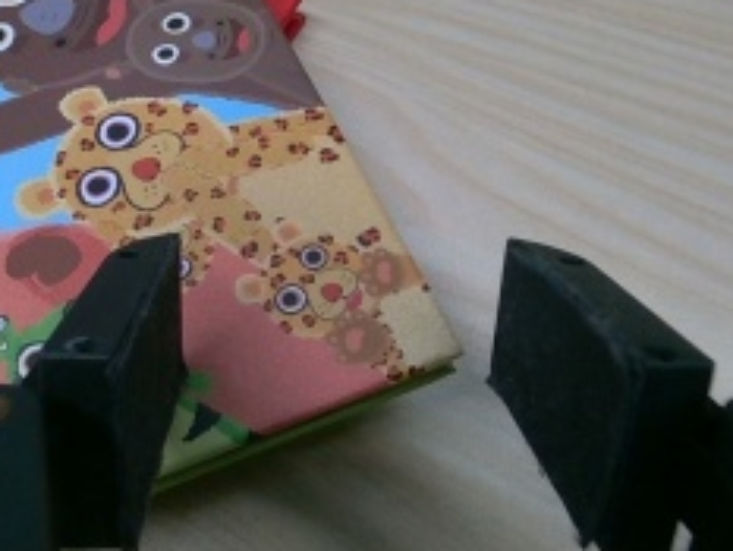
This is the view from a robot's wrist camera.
I need the depth offset of the point at (539, 42) relative to the point at (275, 133), please. (Unit: centimetres) Return JSON.
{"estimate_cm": 5.5}
I need the depth offset of the point at (677, 4) relative to the point at (133, 23), please. (Unit: centimetres) Return JSON.
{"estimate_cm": 5.4}
camera to the point at (300, 231) distance pls
(Unit: centimetres) Return JSON.
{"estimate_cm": 12.0}
Need depth of the point at (108, 89) from the camera. (Unit: centimetres) Return JSON.
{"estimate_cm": 13.1}
please estimate depth for the point at (319, 436)
(Unit: centimetres) Return JSON.
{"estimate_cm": 13.4}
